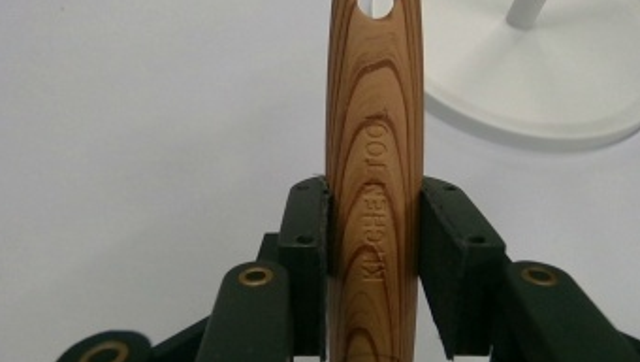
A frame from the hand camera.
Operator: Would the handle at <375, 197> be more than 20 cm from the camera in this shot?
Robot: No.
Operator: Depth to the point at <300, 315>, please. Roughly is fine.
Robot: ~8 cm.
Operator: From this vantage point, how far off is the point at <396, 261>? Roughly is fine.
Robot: ~10 cm.
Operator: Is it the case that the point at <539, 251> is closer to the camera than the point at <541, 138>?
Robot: Yes.
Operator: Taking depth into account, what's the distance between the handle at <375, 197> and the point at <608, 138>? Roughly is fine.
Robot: ~22 cm.
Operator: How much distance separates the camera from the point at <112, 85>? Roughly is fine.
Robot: ~26 cm.
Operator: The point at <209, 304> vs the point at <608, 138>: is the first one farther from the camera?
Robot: No.
